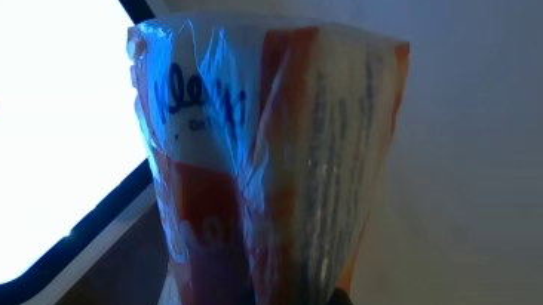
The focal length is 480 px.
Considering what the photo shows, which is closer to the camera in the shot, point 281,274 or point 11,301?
point 281,274

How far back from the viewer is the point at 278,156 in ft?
0.23

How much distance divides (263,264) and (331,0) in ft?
0.39

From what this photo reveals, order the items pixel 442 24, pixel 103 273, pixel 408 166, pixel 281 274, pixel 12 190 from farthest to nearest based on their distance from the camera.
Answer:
pixel 103 273 → pixel 408 166 → pixel 442 24 → pixel 12 190 → pixel 281 274

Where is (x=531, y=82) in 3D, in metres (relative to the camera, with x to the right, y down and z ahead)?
(0.086, -0.023, 0.156)

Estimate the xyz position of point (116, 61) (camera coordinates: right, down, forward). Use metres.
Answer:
(-0.045, -0.026, 0.139)

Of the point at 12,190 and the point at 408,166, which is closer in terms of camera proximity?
the point at 12,190

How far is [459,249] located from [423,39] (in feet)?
0.33

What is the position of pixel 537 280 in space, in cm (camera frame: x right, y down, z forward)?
(11.6, 5.6, 20.7)

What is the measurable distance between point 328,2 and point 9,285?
0.426ft

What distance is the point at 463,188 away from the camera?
19.2 cm

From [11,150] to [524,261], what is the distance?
0.646 ft

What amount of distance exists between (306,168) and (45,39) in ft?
0.30

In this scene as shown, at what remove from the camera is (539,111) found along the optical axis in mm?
161

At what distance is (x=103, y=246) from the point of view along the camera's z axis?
137mm

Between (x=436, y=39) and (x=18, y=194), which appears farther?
(x=436, y=39)

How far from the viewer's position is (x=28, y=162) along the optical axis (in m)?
0.12

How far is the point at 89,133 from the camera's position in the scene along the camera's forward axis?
0.14 metres

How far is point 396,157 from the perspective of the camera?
0.632 ft

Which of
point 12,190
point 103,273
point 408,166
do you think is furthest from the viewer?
point 103,273

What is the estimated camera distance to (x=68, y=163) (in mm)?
132

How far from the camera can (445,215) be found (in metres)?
0.20
